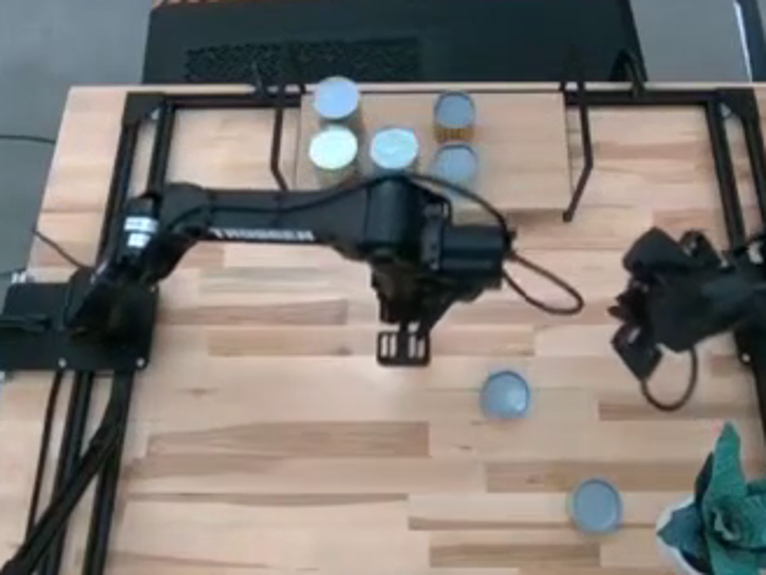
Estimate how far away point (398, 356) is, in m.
0.761
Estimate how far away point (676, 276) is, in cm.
75.2
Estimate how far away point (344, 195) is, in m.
0.645
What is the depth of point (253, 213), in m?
0.649
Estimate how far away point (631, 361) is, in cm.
75.1
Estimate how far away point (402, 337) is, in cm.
76.8
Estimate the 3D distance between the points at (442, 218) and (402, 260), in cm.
7.2
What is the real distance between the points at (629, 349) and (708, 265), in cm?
11.8
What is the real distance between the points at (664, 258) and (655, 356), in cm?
10.0
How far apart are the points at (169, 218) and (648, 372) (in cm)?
48.5
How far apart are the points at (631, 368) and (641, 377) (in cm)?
1.4
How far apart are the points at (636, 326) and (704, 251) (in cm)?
13.4
